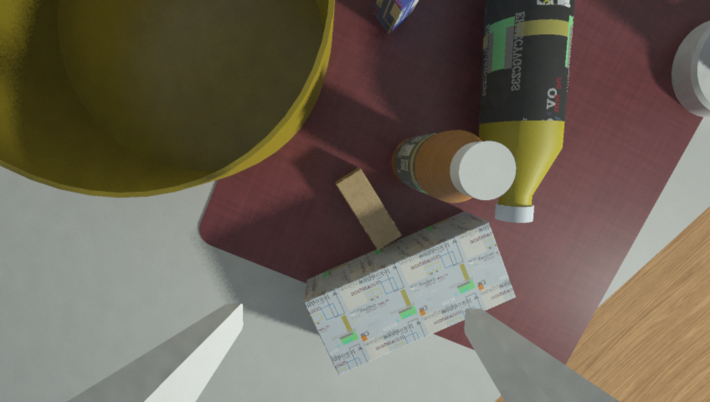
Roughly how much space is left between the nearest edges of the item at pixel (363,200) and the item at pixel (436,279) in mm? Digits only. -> 5
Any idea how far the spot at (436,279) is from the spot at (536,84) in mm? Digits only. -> 166
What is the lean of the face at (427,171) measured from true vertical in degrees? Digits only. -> 20
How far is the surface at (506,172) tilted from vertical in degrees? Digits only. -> 90
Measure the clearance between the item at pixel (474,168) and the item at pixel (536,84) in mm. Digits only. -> 26
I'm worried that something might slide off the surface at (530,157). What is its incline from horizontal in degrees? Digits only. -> 28
